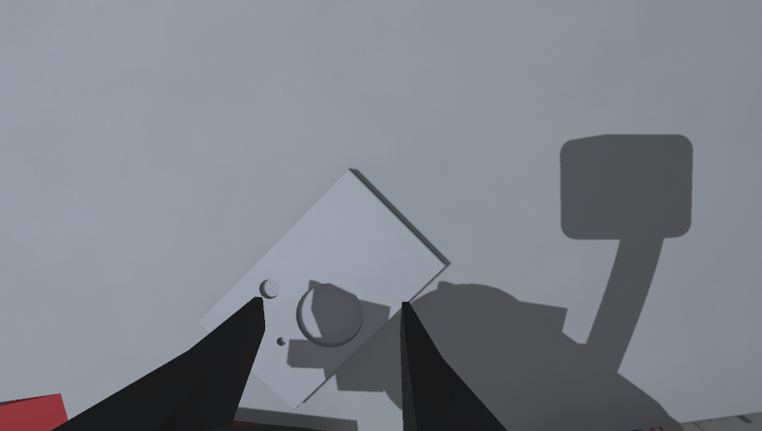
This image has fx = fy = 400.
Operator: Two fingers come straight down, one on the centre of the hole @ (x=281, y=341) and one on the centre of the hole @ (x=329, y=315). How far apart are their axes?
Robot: 3 cm
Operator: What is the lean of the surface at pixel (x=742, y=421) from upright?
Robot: 0 degrees
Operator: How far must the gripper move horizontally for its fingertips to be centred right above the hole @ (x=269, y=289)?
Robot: 3 cm
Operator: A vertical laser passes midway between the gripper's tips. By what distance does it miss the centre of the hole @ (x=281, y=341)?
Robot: 4 cm
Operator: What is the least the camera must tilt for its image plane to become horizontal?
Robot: 8 degrees
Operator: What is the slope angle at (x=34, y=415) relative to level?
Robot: 9 degrees
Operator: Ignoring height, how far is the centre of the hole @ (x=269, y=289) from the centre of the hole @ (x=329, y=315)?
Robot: 3 cm
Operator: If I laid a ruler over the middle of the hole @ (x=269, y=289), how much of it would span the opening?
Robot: 1 cm
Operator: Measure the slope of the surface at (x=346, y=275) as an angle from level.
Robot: 0 degrees
